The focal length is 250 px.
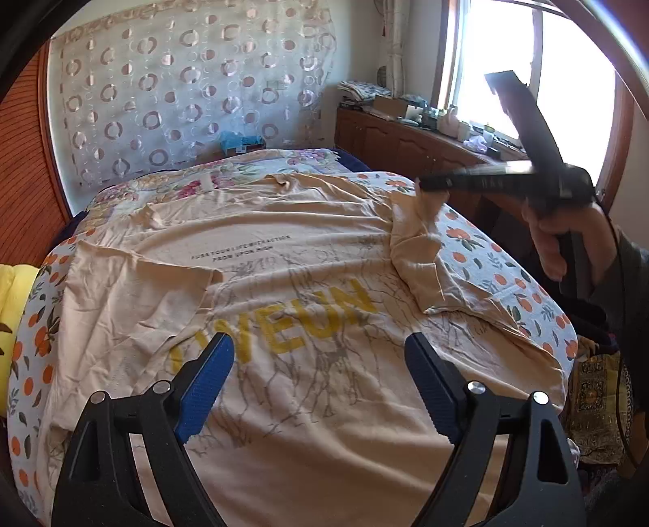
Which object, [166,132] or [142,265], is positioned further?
[166,132]

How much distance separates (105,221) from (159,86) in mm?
1228

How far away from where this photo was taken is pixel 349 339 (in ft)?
0.587

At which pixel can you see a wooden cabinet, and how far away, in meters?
(405,141), 1.370 meters

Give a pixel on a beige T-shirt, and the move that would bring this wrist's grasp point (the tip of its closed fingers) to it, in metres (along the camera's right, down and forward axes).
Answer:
[283,260], offset (-0.033, -0.047, 0.107)

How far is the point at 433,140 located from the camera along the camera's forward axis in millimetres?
1199

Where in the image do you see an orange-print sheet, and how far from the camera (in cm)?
(486, 260), 27.9 cm

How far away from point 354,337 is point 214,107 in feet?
6.307

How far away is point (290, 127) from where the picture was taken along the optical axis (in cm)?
174.4

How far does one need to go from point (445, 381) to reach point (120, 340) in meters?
0.216

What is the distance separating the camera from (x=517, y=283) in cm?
25.0

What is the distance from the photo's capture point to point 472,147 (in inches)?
41.91

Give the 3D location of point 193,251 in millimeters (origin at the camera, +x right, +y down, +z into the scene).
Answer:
(-129, -22, 236)

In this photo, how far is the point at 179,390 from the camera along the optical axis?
0.233 ft

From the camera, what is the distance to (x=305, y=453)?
0.114m

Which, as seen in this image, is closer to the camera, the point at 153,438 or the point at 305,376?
the point at 153,438

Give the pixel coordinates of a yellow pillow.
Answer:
(12, 292)

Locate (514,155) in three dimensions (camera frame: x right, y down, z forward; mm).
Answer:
(1160, -695, 1011)

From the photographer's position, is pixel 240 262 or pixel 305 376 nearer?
pixel 305 376

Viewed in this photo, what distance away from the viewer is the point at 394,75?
144.5 centimetres

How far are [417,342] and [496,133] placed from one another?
5.784ft
